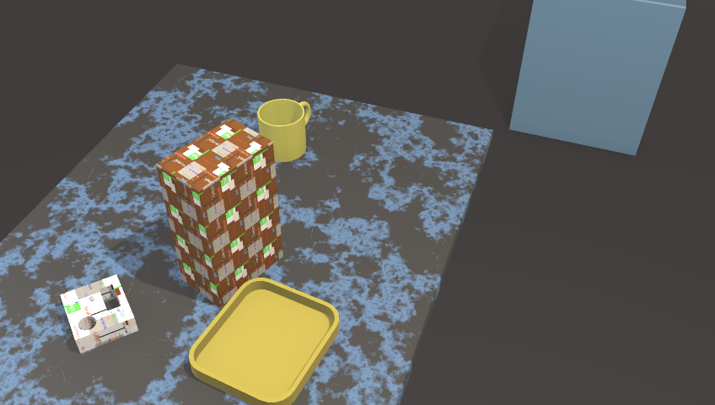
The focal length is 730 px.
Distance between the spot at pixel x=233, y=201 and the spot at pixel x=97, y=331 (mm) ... 273 millimeters
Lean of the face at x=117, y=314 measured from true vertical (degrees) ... 90°
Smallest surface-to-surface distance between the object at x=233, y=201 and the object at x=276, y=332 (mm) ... 9 millimeters
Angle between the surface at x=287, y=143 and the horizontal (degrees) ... 90°
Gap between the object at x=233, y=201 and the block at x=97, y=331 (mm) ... 90 millimeters
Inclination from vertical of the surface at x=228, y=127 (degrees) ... 90°
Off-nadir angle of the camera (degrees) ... 47°
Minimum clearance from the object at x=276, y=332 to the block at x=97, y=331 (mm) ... 101 millimeters
